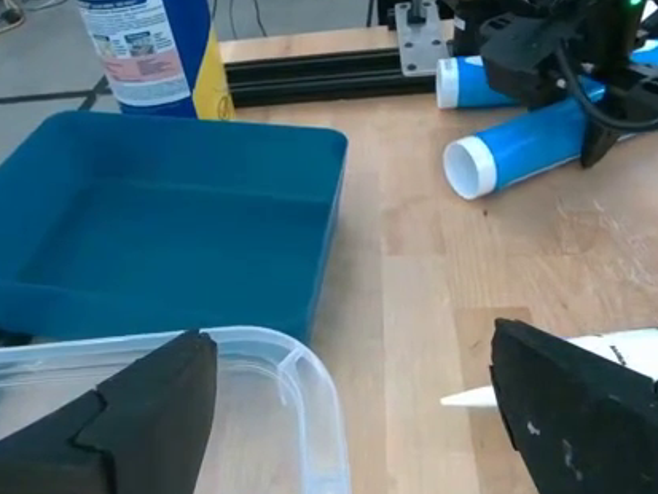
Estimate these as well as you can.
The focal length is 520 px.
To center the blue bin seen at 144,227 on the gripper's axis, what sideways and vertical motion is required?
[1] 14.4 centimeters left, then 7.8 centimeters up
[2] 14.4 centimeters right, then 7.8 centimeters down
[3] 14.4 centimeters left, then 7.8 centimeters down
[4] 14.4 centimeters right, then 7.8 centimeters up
[3]
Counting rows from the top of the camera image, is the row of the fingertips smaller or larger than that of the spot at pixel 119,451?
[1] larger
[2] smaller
[2]
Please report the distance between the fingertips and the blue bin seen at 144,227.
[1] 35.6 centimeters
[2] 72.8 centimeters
[1]
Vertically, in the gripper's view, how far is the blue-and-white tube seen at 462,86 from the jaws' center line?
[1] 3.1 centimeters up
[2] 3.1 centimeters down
[1]
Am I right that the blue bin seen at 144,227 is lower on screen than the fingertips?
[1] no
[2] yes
[1]
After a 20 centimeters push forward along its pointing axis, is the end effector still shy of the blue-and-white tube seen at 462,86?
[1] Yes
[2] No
[1]
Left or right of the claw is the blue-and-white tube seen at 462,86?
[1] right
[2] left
[1]
